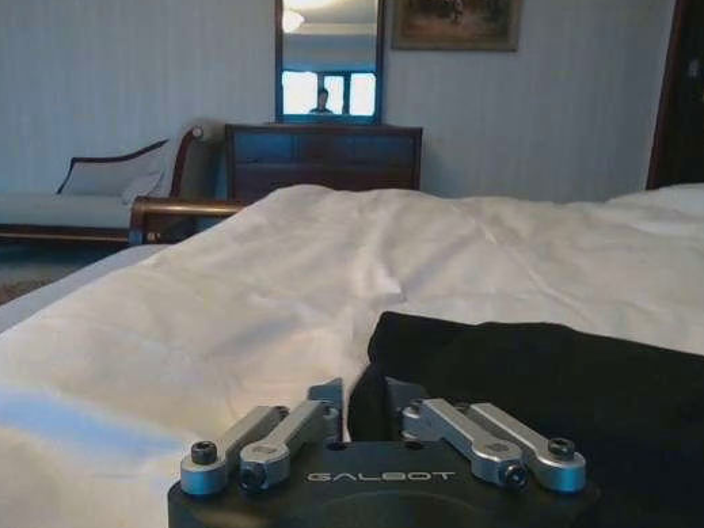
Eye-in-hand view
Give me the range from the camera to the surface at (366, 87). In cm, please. ~354.2 centimetres.
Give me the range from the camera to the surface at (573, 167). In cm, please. ~363.2 centimetres.
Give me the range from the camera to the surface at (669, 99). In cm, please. ~341.1 centimetres.
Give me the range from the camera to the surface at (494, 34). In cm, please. ~346.7 centimetres.
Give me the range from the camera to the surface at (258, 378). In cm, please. ~34.7 centimetres.
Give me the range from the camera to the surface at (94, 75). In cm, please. ~355.6 centimetres.
